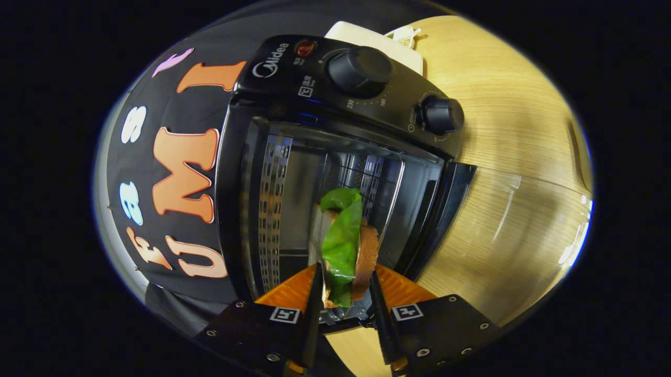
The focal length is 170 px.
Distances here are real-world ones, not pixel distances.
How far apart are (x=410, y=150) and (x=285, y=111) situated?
85mm

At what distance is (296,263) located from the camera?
0.30 meters

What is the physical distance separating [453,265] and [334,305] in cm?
12.3

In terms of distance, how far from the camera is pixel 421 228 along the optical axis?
0.492ft

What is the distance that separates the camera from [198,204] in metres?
0.46

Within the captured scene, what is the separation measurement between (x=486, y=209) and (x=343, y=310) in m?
0.22

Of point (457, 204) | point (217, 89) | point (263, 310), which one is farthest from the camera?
point (217, 89)

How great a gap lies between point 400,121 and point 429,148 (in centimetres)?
3.9

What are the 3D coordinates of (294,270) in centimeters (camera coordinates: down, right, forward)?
(16.7, -8.8, 29.3)

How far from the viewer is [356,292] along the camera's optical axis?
4.28 inches

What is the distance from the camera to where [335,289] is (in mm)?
111

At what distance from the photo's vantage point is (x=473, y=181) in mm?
131

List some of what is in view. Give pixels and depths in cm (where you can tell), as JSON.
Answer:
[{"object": "wooden table", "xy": [503, 136]}, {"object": "white container", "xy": [378, 44]}, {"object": "toaster oven", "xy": [336, 157]}, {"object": "sandwich", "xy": [346, 245], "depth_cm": 10.5}]

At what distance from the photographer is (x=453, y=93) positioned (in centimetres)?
14.2

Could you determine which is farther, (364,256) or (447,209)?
(447,209)

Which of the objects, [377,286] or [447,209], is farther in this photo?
[447,209]

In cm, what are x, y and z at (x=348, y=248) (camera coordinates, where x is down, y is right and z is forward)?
(3.9, 0.5, 10.4)

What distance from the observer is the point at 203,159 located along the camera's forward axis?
0.42 m
